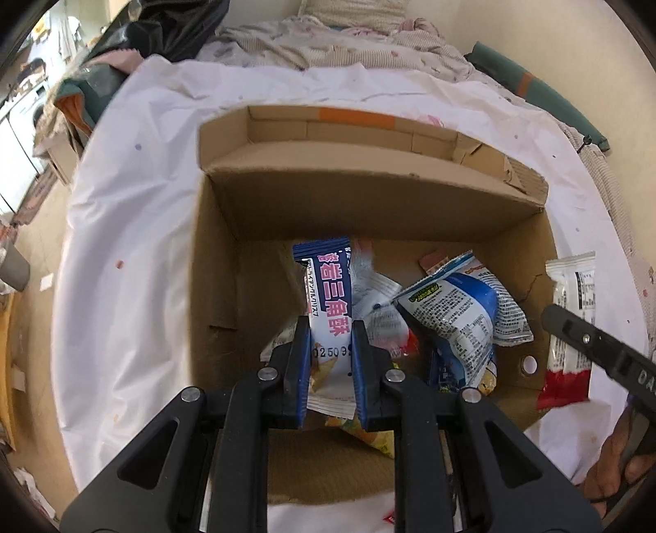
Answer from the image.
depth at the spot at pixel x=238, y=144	20.8 cm
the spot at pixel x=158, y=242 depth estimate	23.6 cm
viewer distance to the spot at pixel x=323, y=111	26.3 cm
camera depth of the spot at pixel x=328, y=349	11.0 cm
